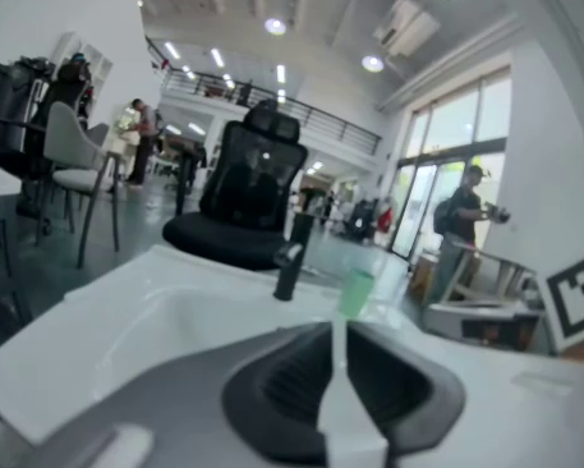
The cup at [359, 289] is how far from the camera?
0.35 m
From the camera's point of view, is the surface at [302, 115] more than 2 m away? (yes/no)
Yes
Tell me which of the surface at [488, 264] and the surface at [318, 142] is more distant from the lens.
The surface at [318, 142]
